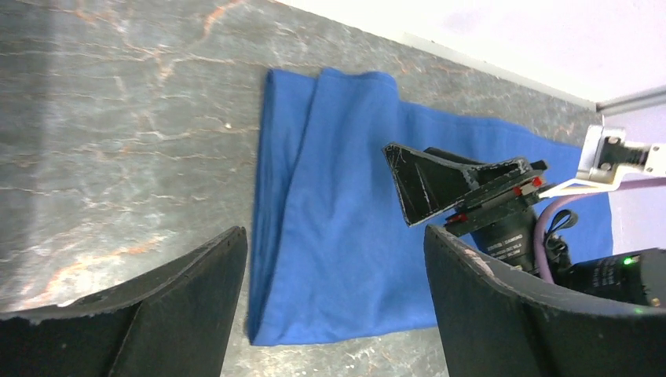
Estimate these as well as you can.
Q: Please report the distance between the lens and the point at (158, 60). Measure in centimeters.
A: 31.5 centimeters, roughly.
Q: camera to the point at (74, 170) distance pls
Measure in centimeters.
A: It's roughly 27.8 centimeters from the lens.
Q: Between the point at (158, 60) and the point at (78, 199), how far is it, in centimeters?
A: The distance is about 14.1 centimeters.
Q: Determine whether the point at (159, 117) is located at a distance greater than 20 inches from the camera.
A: no
